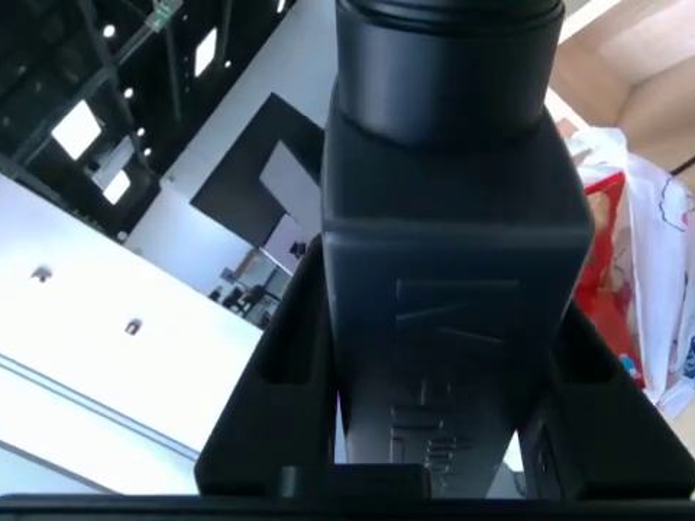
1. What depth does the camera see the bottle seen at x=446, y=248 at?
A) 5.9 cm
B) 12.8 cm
A
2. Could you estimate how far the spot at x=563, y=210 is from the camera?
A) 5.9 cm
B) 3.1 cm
A
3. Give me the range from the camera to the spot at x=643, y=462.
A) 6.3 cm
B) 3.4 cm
A
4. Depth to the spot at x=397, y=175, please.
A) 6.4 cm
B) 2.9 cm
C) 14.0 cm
A
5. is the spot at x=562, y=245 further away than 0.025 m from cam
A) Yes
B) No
A
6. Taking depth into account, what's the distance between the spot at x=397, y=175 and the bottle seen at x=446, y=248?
1.2 cm
